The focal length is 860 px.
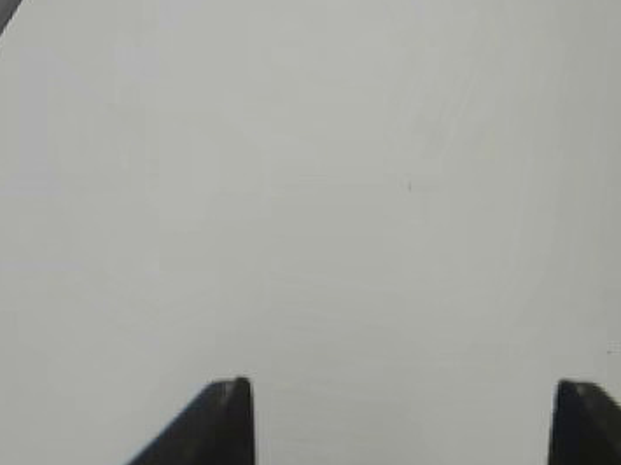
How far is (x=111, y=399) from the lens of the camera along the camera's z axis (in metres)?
0.365

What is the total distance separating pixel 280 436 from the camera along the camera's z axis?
35.6cm

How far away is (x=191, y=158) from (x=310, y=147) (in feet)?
0.208

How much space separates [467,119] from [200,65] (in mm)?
161

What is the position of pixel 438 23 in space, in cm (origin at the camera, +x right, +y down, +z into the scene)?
(8.2, -13.5, 54.8)

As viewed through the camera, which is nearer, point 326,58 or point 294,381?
point 294,381

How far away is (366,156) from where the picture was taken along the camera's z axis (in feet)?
1.539

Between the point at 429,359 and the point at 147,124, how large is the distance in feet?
0.677

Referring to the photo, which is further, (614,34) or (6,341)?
(614,34)

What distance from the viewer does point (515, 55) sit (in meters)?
0.528

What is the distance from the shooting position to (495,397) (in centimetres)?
36.6

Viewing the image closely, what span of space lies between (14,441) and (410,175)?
230 mm

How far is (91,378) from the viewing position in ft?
1.223

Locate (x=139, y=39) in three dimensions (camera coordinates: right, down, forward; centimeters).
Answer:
(-10.3, -11.7, 52.8)

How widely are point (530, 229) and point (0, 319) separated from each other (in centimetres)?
25.4

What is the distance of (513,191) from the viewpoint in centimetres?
45.0

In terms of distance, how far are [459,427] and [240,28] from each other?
0.294 meters

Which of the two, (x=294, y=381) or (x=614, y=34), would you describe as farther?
(x=614, y=34)

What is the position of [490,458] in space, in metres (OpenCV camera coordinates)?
(0.073, 0.092, 0.345)

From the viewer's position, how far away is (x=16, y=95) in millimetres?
493

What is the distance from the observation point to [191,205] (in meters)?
0.439
